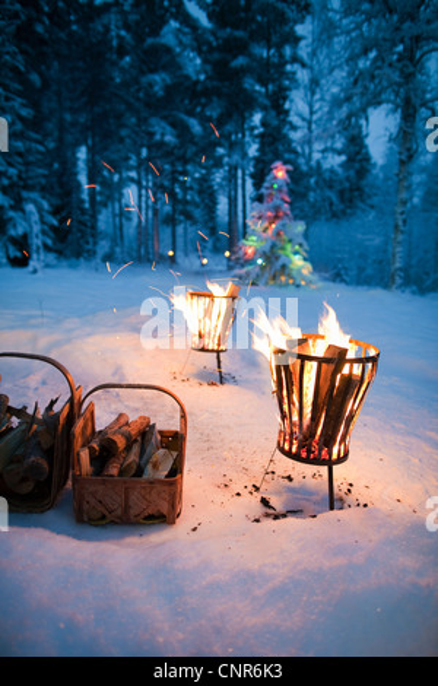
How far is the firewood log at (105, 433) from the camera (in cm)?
247.2
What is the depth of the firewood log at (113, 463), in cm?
230.7
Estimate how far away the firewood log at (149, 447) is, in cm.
254.3
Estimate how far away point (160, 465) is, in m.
2.412
